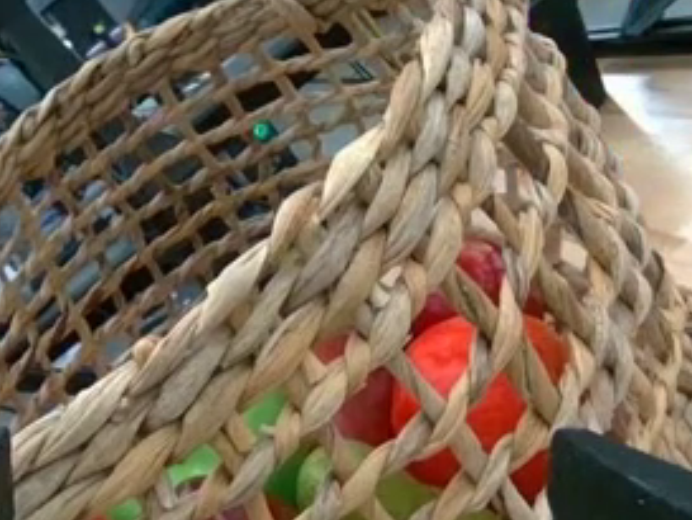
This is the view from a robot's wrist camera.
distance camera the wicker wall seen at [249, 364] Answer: Looks like 15.5 centimetres.
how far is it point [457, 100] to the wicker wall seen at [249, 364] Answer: About 8.1 centimetres apart.
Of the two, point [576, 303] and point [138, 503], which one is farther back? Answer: The more distant is point [576, 303].
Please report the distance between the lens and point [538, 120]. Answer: I'd estimate 22.2 centimetres.
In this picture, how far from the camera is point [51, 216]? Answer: The camera is 39.4 centimetres from point [51, 216].
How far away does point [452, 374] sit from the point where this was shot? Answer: Roughly 18.8 centimetres.
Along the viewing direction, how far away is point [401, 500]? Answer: I'd say 18.4 centimetres.
